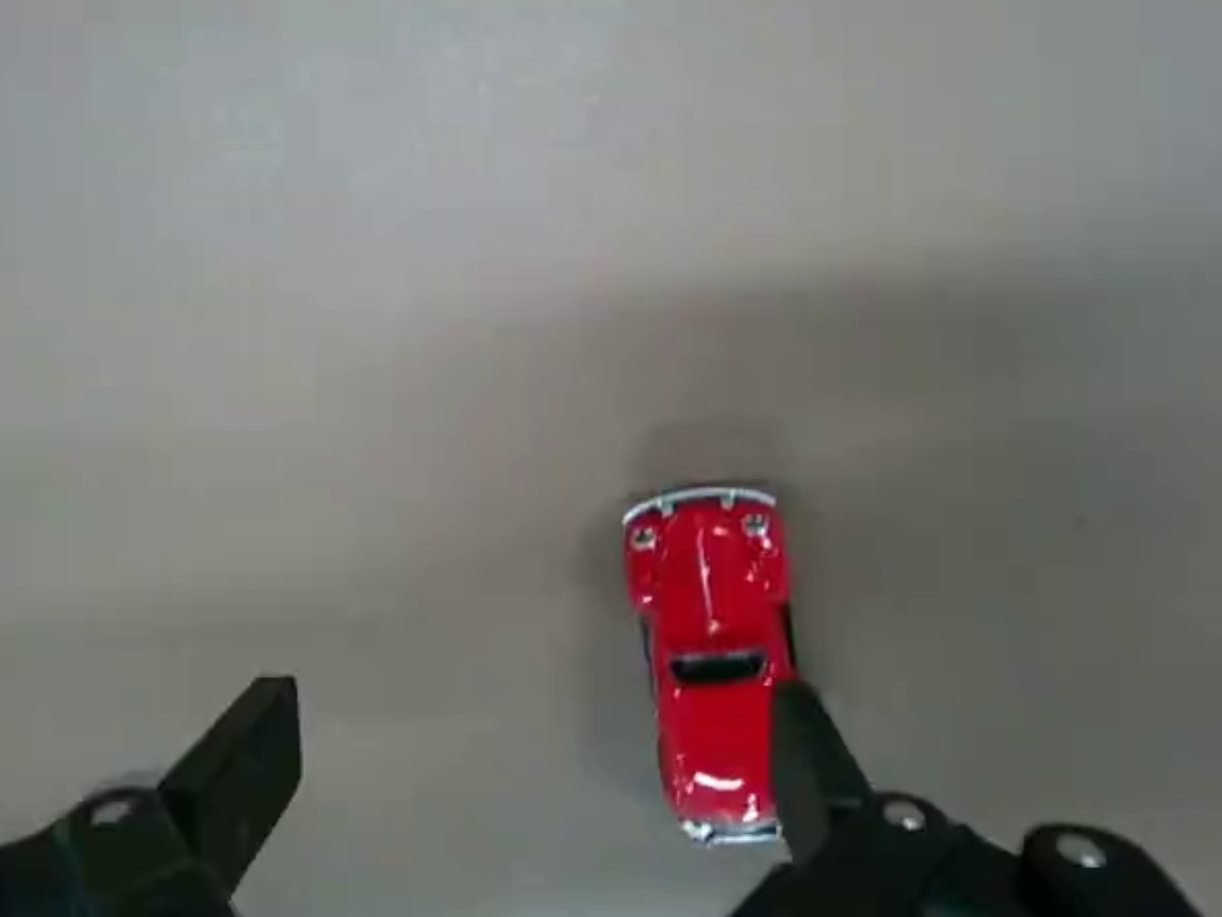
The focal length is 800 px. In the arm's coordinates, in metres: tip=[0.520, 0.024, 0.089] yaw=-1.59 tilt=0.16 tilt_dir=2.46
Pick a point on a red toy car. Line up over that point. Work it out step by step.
Red toy car: at (704, 546)
Spot straight below the gripper: (588, 524)
Offset right in the picture ≈ 0.035 m
Offset up in the picture ≈ 0.004 m
Picture right, in the arm's axes = (cos(yaw), sin(yaw)) = (cos(-1.59), sin(-1.59)) = (-0.019, -1.000)
Picture up, in the arm's axes = (-sin(yaw), cos(yaw)) = (1.000, -0.019)
Move = offset right × picture right + offset up × picture up = 0.035 × (-0.019, -1.000) + 0.004 × (1.000, -0.019) = (0.003, -0.035) m
New position = tip + move = (0.520, 0.024) + (0.003, -0.035) = (0.523, -0.011) m
Length of the move = √(0.003² + (-0.035)²) = 0.035 m
Lined up to begin with (within 0.02 m)? 0.035 ≥ 0.02, so no
